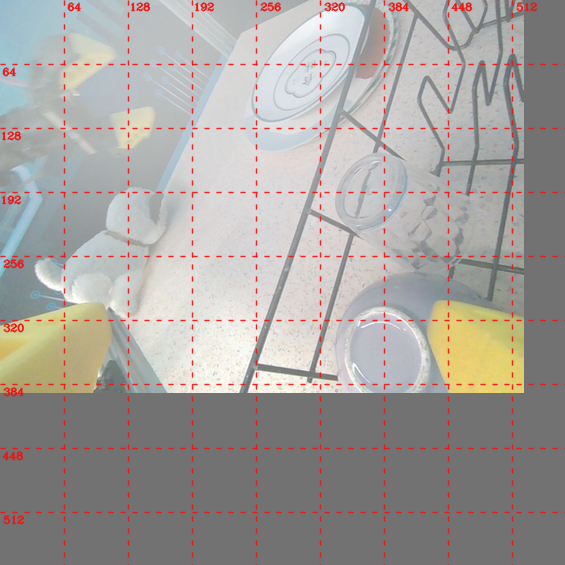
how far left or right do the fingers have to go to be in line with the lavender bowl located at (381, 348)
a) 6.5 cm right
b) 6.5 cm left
a

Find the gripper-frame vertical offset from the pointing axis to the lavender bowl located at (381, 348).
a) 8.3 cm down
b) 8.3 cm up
a

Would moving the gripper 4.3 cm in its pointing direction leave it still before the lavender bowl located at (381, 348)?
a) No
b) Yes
b

